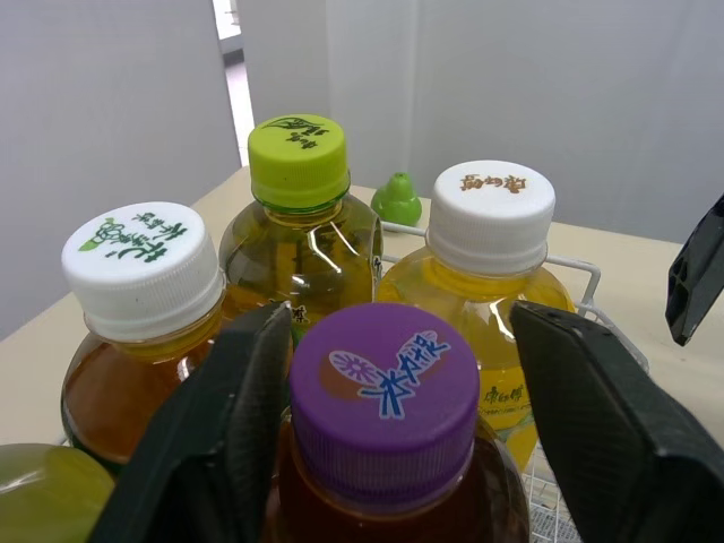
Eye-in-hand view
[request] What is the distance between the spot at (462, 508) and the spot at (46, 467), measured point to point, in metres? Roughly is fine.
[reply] ~0.08 m
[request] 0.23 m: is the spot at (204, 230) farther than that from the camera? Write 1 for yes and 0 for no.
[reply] 0
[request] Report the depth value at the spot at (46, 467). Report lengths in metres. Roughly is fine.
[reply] ~0.09 m
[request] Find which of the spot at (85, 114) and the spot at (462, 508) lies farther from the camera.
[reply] the spot at (85, 114)
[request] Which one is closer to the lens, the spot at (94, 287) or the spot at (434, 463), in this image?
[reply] the spot at (434, 463)
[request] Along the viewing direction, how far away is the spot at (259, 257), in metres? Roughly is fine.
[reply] ~0.15 m
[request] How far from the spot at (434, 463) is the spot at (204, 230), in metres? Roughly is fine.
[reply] ~0.07 m
